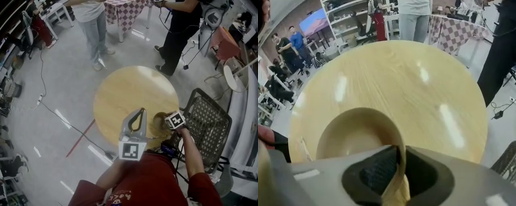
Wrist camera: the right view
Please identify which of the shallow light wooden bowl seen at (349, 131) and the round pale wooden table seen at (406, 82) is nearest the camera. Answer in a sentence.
In the comparison between the shallow light wooden bowl seen at (349, 131) and the round pale wooden table seen at (406, 82), the closer to the camera is the shallow light wooden bowl.

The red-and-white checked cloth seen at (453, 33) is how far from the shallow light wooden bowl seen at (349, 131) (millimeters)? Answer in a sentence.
The red-and-white checked cloth seen at (453, 33) lies at a distance from the shallow light wooden bowl seen at (349, 131) of about 1437 mm.

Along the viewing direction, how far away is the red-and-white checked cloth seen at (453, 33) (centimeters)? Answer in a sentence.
Relative to the camera, the red-and-white checked cloth seen at (453, 33) sits at a depth of 73.7 cm.

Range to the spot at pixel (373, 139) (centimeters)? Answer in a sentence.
The spot at pixel (373, 139) appears at a camera distance of 14.3 cm.

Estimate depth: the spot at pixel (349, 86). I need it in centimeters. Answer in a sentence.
The range from the camera to the spot at pixel (349, 86) is 25.0 cm.

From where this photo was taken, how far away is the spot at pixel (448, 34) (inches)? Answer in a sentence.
Along the camera's viewing axis, the spot at pixel (448, 34) is 30.2 in out.

